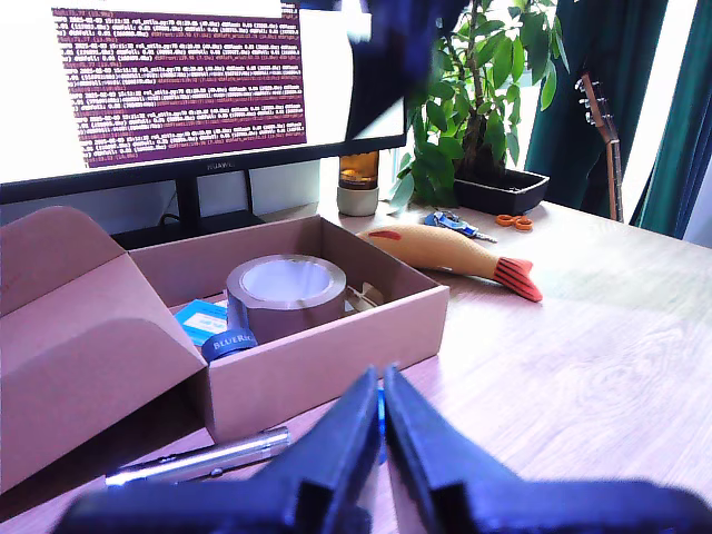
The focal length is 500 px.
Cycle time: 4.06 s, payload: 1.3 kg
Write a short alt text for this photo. A robot gripper faces a desk with an open cardboard box, a fish-shaped toy, a monitor and a potted plant.
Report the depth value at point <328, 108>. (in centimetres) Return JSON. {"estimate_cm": 60.5}
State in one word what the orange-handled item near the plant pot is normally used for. Cutting
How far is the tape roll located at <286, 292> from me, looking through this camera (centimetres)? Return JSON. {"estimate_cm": 43.5}
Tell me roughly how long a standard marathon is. A standard marathon is about 42.2 kilometres long.
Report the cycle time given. The cycle time is 4.06 s.
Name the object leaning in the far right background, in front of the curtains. A stringed instrument
